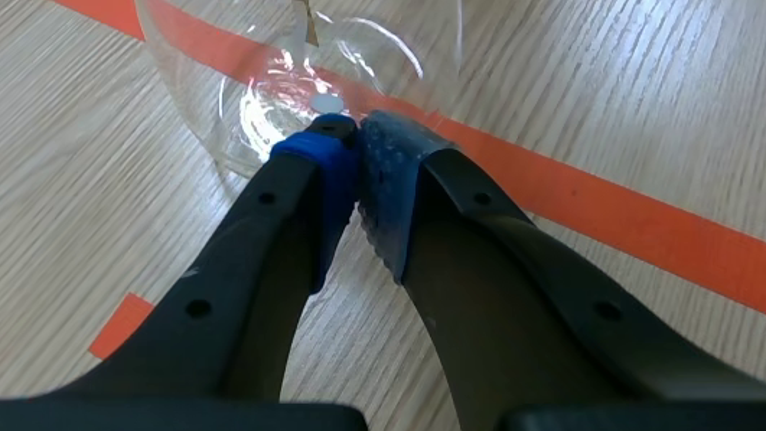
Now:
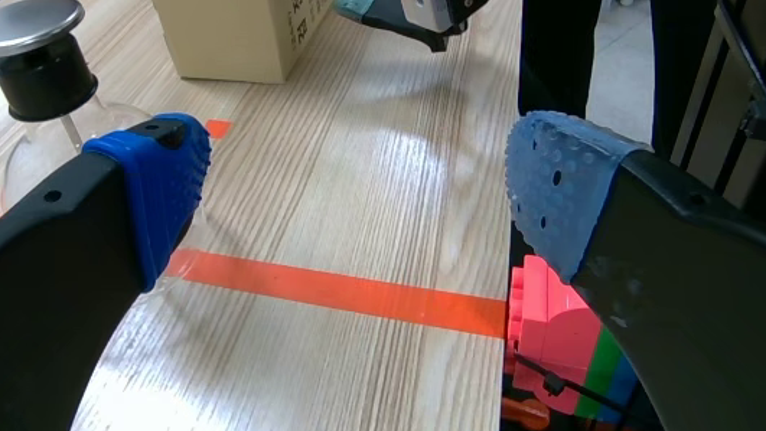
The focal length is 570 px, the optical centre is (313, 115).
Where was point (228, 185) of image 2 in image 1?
[484, 9]
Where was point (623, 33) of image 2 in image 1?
out of view
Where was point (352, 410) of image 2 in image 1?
out of view
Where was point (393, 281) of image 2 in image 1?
out of view
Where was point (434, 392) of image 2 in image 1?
out of view
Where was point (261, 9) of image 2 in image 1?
out of view
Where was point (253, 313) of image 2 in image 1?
hidden
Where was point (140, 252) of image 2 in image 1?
on the gripper
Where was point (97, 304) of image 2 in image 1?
on the gripper
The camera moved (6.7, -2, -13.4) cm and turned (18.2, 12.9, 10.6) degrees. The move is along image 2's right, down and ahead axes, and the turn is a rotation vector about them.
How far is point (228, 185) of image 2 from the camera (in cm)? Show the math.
Match in image 1: (484, 9)
Lens distortion: small
Without the rotation = (484, 9) rotated by (-18.2, -12.9, -10.6) degrees = (345, 175)
Parallax in x = 345 - 228 = 117 px
Pixels from centre = 345 - 313 = 32 px
Depth = (focal length · move right - pixels from centre · move ahead) / parallax = (570 · 6.7 - 32 · (-13.4)) / 117 = (3819 - (-428.8)) / 117 = 4247.8 / 117 = 36.3 cm
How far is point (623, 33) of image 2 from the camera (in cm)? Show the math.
Match in image 1: out of view, so can't triangulate
Estimated depth ≈ 172.6 cm
